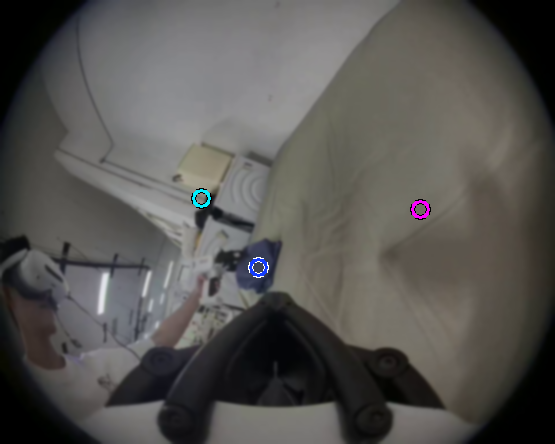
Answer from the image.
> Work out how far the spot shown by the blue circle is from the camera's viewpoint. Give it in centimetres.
51.4 centimeters
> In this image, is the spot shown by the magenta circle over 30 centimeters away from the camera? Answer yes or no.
no
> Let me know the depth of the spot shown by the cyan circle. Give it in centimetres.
201.0 centimeters
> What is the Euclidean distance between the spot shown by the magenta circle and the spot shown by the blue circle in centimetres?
46.7 centimeters
